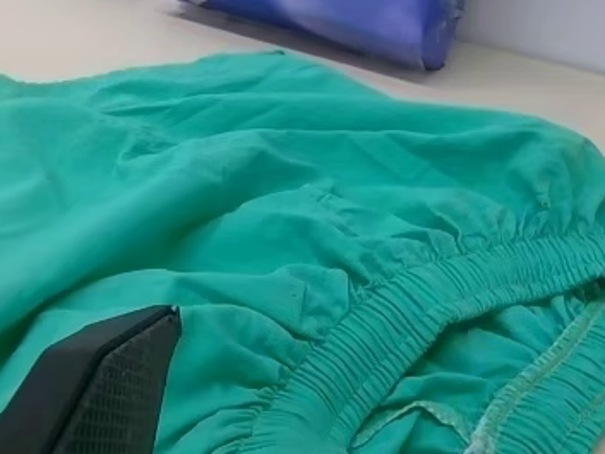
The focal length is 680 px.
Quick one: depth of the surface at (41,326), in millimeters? 195 millimeters.
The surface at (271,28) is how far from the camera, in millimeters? 566 millimeters.
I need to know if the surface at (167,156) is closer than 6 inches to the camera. No.
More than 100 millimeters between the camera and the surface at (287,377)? Yes.
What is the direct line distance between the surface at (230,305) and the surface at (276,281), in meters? 0.023 meters.
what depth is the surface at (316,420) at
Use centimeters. 18.2 centimeters.
